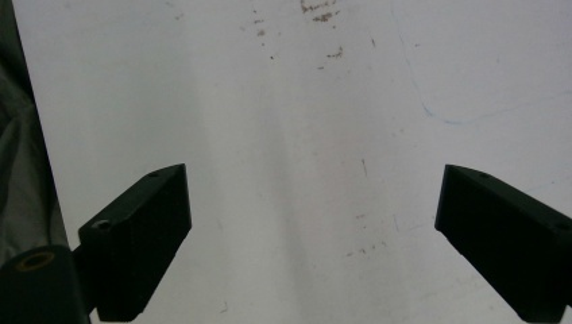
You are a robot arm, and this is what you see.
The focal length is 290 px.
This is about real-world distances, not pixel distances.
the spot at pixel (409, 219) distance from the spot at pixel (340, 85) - 12.4 cm
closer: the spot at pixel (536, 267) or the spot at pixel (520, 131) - The spot at pixel (536, 267)
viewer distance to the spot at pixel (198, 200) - 23.0 cm
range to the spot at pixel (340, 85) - 24.5 cm
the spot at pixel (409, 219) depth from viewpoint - 24.1 cm
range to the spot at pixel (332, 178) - 23.9 cm
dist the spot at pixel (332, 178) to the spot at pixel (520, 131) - 17.2 cm
